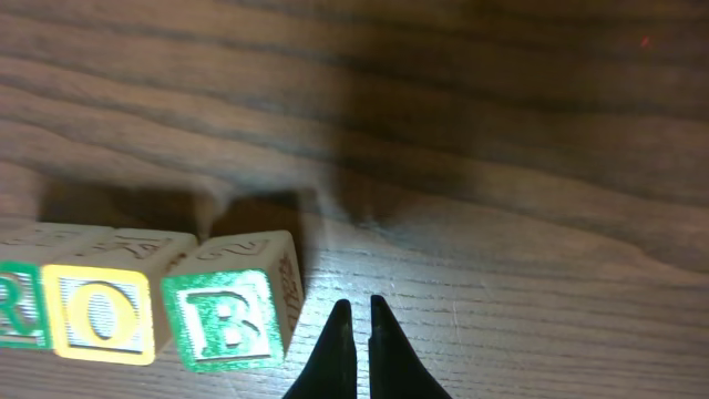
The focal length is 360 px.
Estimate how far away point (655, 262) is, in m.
0.12
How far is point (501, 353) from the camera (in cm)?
12.8
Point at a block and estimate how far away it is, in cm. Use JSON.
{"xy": [102, 282], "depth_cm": 9.7}
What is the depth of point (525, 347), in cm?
12.7
